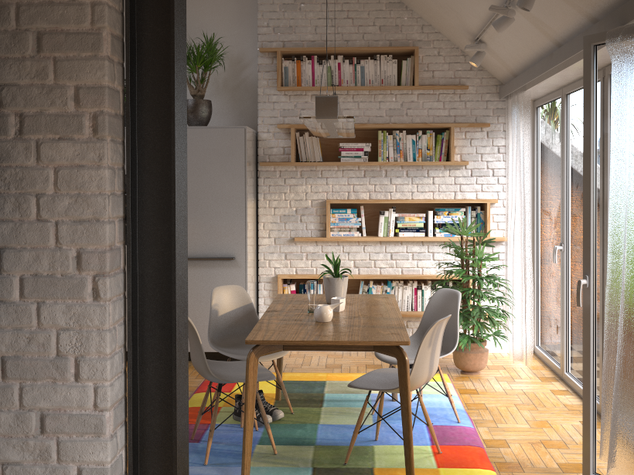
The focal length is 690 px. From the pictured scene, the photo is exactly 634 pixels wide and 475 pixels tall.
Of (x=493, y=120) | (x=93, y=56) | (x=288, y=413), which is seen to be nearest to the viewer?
(x=93, y=56)

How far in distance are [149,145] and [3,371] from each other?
71 centimetres

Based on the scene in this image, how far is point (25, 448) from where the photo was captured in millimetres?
1857

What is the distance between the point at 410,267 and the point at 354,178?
950mm

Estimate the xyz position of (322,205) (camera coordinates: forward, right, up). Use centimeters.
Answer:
(620, 5, 29)

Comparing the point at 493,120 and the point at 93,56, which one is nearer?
the point at 93,56

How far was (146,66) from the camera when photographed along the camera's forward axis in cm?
192

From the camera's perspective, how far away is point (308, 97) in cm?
614

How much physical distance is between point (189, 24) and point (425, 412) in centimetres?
437

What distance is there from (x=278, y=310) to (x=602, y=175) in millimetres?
1960

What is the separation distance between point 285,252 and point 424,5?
2483 mm

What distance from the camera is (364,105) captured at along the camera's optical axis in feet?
20.1

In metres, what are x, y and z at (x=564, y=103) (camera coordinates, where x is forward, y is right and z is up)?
(5.11, 1.87, 1.02)

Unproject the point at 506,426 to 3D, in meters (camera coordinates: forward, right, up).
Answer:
(4.32, 1.18, -1.17)

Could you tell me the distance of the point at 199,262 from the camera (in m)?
5.80

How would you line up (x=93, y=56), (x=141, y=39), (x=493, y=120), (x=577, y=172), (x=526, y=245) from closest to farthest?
(x=93, y=56) < (x=141, y=39) < (x=577, y=172) < (x=526, y=245) < (x=493, y=120)

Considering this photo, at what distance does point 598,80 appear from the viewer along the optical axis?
10.9ft

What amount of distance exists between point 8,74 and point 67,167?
29cm

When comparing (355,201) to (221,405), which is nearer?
(221,405)

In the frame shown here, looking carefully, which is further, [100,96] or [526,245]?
[526,245]

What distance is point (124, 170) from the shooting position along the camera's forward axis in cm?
191

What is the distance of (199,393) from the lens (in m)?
5.00

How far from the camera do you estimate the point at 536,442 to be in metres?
4.05
